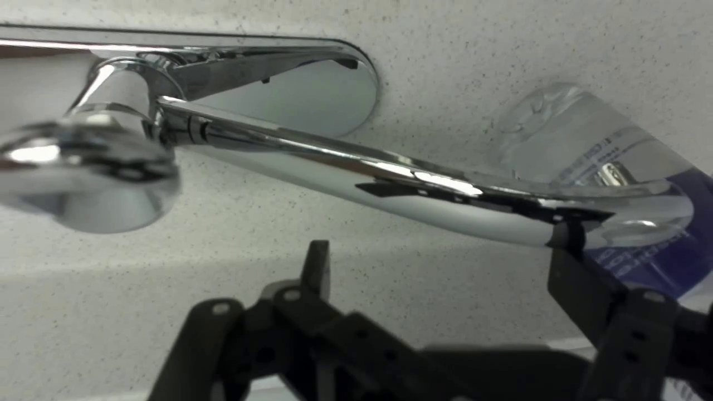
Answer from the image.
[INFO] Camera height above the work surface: 22.4 cm
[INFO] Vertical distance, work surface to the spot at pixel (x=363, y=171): 10.7 cm
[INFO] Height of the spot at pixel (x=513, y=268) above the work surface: 3.3 cm
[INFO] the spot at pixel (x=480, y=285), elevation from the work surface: 4.6 cm
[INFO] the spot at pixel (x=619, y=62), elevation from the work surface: 0.0 cm
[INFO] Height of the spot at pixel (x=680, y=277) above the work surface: 13.3 cm
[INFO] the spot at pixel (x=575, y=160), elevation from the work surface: 5.1 cm
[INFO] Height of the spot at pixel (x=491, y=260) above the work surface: 2.3 cm
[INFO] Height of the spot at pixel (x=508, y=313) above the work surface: 7.2 cm
